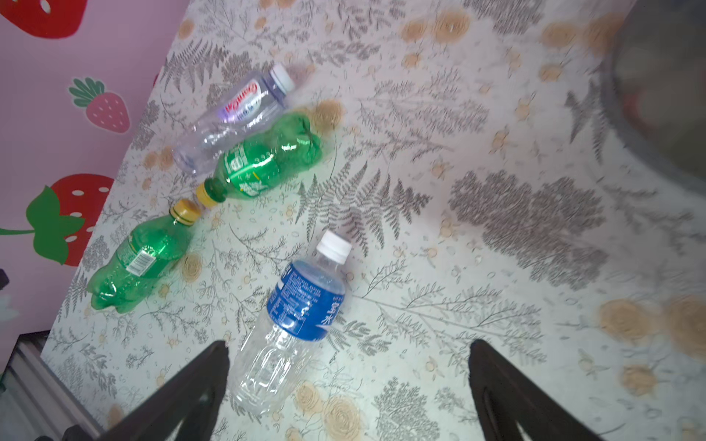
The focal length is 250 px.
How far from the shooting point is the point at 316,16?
35.8cm

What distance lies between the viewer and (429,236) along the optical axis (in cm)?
24.9

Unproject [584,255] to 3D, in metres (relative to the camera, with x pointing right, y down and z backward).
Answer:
(0.197, 0.032, -0.207)

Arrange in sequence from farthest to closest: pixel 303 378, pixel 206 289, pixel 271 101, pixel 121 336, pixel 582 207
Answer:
pixel 121 336, pixel 206 289, pixel 271 101, pixel 303 378, pixel 582 207

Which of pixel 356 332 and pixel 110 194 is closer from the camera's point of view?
pixel 356 332

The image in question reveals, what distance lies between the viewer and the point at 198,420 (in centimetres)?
8.0

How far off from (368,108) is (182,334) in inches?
14.23

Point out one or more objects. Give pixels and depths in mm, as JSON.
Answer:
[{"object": "blue-labelled bottle", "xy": [305, 301], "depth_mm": 208}]

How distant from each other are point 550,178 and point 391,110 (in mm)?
171

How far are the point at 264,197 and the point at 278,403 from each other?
0.219 meters

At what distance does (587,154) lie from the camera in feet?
0.720

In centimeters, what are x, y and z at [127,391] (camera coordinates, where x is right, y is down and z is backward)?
(-30.1, 22.5, -33.5)

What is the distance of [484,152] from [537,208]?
67 mm

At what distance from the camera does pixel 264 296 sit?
0.296 metres

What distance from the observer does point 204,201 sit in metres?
0.307

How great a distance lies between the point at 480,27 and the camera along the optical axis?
0.901 feet

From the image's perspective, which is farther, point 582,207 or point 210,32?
point 210,32

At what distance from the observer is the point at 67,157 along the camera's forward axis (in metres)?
0.424
